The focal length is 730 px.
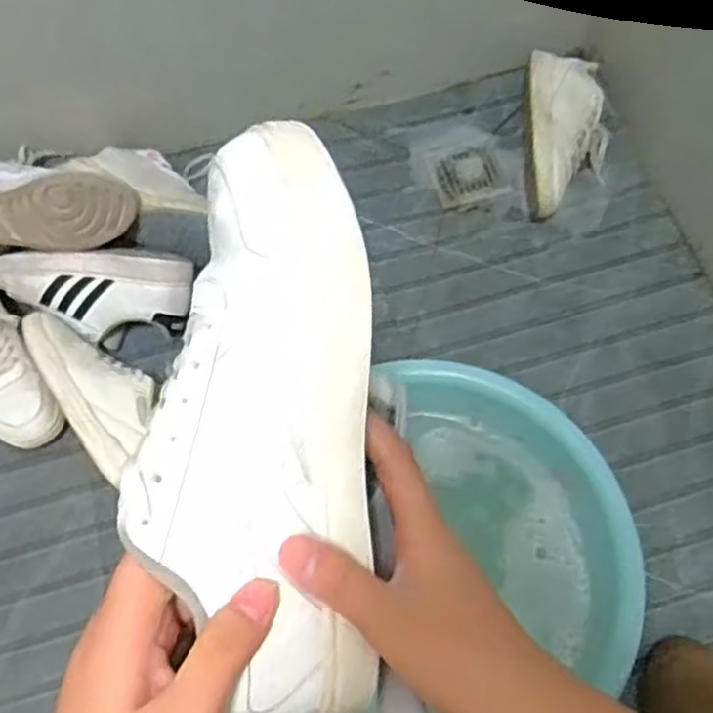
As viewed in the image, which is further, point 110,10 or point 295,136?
point 110,10

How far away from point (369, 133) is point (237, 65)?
0.194 meters

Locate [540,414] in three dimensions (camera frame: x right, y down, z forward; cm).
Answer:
(18.0, 5.7, 70.9)

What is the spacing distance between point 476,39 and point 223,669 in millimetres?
930

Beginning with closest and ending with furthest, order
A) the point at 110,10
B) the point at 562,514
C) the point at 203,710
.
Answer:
the point at 203,710
the point at 562,514
the point at 110,10

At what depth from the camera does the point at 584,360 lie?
0.857 meters

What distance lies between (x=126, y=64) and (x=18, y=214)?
234 millimetres

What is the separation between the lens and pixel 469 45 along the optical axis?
3.244 feet

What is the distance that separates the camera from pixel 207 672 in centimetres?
25.6

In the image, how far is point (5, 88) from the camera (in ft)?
2.925

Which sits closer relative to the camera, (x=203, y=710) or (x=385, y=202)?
(x=203, y=710)

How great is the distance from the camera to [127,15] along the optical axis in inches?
34.29

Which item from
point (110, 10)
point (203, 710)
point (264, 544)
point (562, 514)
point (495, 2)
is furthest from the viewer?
point (495, 2)

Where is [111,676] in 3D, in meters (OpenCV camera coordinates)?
(-0.084, 0.110, 0.249)

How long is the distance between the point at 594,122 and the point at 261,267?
767 millimetres

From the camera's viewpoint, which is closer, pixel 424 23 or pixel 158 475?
pixel 158 475

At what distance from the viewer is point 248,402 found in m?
0.285

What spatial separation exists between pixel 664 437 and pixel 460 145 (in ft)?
1.537

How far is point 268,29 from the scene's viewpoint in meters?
0.919

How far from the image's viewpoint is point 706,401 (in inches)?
32.37

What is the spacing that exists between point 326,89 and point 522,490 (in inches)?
23.23

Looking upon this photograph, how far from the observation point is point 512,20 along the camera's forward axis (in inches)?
38.69

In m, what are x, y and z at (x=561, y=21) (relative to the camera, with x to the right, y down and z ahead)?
(0.279, -0.455, 0.990)
